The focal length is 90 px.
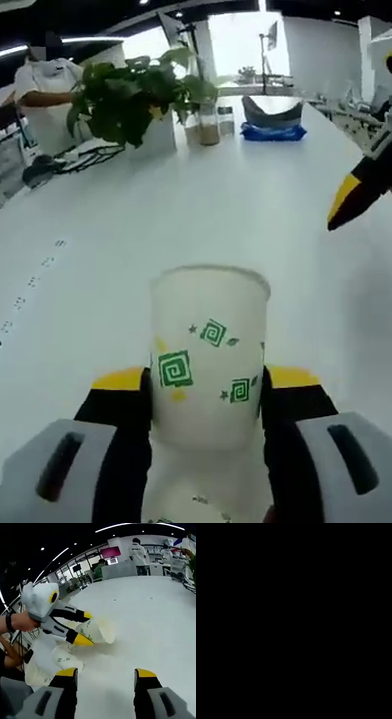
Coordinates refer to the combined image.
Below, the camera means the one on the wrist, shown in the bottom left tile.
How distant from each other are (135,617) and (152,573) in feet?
7.675

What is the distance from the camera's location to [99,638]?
0.186m

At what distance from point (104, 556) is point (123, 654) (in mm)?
2829

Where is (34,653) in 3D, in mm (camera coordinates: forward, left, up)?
(380, 387, -181)

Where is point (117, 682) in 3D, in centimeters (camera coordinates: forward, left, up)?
(16.0, -4.3, -14.5)

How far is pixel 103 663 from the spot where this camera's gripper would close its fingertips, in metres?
0.107

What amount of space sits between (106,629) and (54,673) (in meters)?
0.250

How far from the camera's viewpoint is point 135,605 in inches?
14.54

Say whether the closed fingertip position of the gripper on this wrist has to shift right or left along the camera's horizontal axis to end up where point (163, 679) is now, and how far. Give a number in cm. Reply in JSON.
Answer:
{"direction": "right", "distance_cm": 12.3}

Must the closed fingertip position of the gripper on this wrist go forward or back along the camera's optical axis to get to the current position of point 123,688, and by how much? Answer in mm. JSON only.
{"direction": "forward", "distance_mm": 23}

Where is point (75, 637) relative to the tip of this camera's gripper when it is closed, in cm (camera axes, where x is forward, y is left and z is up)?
(6.7, 7.4, 2.7)

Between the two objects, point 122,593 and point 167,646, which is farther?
point 122,593

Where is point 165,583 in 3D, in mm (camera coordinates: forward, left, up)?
(465, -514, 304)

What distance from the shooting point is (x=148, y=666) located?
0.524ft

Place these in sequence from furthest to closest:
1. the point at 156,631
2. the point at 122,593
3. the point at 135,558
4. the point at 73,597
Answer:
the point at 135,558 → the point at 73,597 → the point at 122,593 → the point at 156,631

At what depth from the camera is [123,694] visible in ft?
0.431

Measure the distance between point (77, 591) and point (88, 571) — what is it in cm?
259.8

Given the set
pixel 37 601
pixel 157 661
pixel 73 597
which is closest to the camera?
pixel 37 601

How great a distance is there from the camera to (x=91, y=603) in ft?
1.817

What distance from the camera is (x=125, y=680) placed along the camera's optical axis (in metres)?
0.158

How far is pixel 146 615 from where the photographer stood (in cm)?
29.6

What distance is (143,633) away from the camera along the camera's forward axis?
23.9 centimetres

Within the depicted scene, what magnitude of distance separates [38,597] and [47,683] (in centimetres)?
22.7

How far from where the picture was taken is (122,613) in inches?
13.99

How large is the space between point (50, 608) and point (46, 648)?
312 millimetres

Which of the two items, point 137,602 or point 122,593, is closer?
point 137,602

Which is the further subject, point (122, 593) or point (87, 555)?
point (87, 555)
